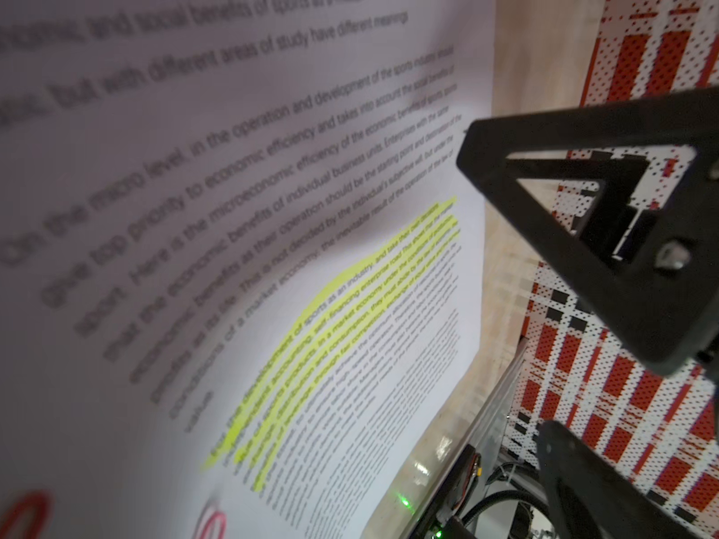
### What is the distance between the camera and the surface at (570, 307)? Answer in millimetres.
Roughly 428 millimetres

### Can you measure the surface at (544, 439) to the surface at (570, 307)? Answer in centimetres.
Roughly 43 centimetres

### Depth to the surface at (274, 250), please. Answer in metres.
Roughly 0.09 metres

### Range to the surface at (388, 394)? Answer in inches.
Roughly 7 inches

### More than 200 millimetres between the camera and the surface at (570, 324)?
Yes

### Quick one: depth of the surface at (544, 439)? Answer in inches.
Roughly 3 inches

